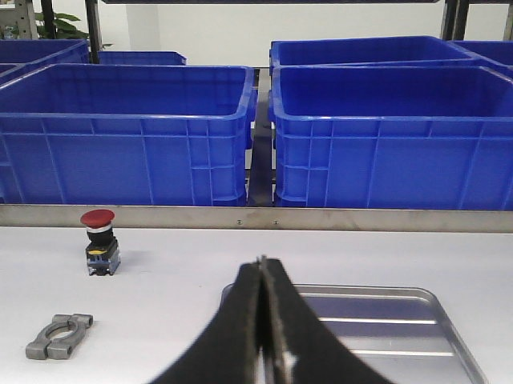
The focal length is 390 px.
the grey metal clamp block lateral side vs the fingertips: left
jaw tips to the grey metal clamp block forward along the tool axis: 7.3 inches
